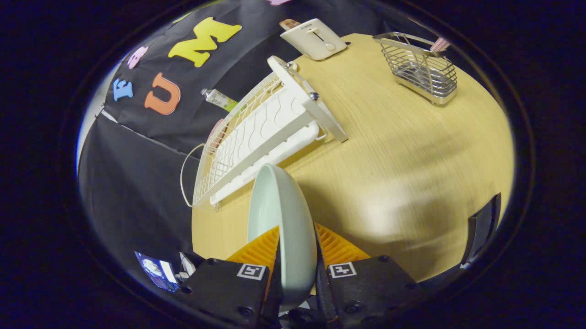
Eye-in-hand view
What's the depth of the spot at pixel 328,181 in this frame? 18.5cm
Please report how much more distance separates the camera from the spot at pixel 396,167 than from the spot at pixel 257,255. 5.1cm
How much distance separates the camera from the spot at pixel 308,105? 12.9cm
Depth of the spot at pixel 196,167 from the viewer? 93.3cm
